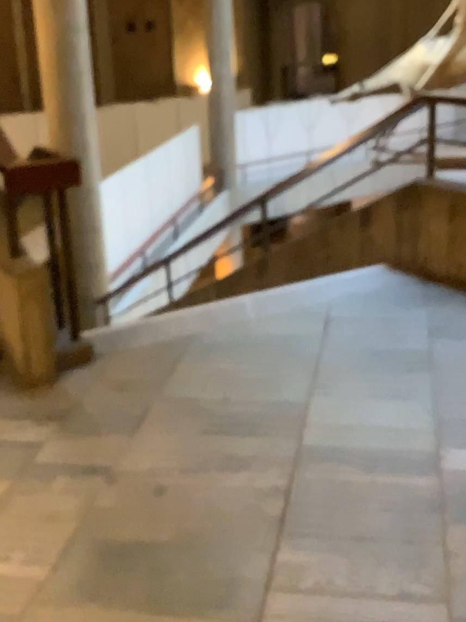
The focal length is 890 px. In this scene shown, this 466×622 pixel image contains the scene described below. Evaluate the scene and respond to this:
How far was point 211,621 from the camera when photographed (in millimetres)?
2299

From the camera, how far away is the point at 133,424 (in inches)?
132

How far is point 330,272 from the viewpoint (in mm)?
5011

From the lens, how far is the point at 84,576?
8.14ft

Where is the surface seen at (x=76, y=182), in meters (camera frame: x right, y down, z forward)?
(-0.66, -0.54, 3.67)

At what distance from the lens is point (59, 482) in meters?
2.97

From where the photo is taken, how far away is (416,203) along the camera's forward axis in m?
4.89

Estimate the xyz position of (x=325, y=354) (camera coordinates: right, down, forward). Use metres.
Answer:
(0.41, 0.19, 3.93)

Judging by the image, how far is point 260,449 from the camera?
3.13 metres

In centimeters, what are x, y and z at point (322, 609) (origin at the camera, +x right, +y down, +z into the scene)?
(22, 75, 232)

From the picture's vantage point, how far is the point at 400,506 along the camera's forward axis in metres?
2.75

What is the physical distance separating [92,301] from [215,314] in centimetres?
74

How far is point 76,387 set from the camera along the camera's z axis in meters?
3.70
